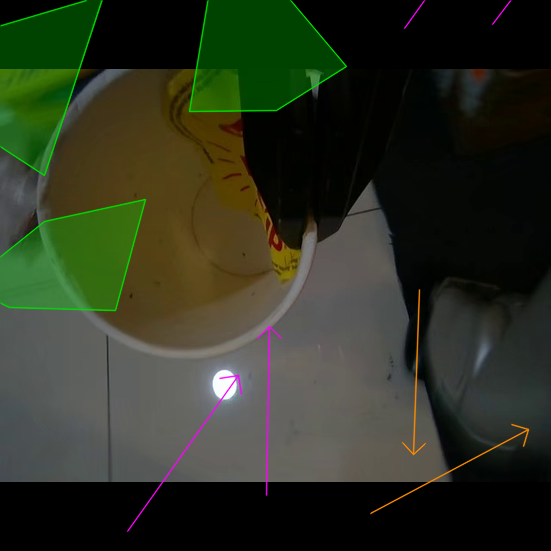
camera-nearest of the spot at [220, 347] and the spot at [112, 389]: spot at [220, 347]
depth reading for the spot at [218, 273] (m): 0.166
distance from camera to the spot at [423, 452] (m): 0.513
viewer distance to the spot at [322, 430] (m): 0.550
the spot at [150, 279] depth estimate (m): 0.134
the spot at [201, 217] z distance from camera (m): 0.164
